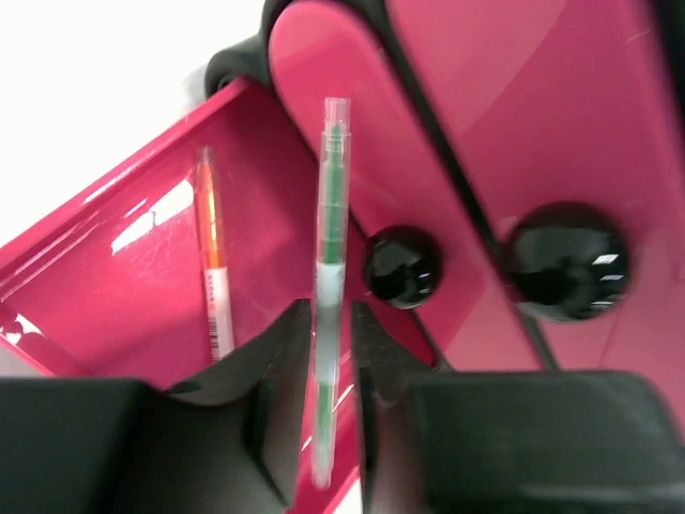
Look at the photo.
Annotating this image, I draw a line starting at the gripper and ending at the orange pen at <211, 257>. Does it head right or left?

Left.

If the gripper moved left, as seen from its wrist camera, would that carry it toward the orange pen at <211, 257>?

Yes.

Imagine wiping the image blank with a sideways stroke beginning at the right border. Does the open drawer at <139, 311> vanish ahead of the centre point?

No.

